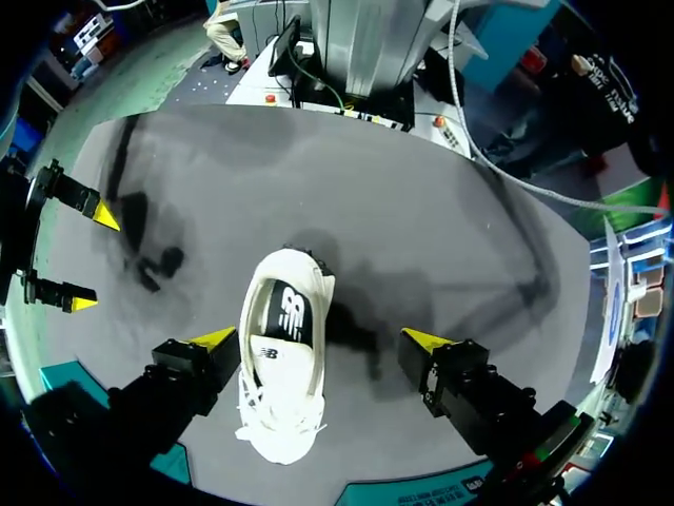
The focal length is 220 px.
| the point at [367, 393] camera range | 26 cm |
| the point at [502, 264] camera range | 30 cm |
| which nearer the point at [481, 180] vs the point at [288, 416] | the point at [288, 416] |
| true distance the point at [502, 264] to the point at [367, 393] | 31 cm |
